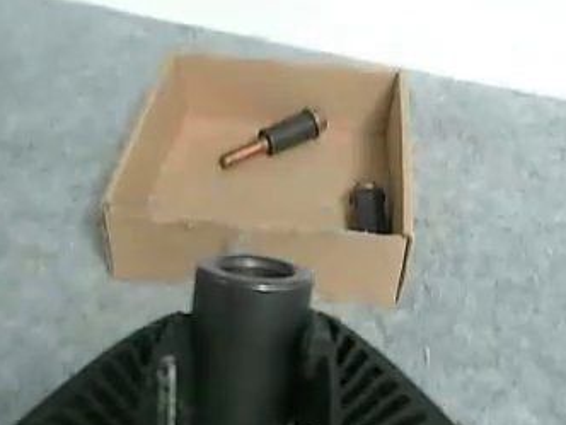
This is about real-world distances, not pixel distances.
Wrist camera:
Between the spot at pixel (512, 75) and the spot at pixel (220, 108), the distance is 8 inches.
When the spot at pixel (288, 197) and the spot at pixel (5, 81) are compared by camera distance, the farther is the spot at pixel (5, 81).
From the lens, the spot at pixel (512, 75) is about 22 inches away.
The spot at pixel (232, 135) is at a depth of 19 inches.
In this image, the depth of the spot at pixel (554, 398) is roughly 14 inches.
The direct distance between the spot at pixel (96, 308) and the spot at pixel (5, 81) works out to 9 inches.
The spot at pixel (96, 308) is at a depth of 15 inches.
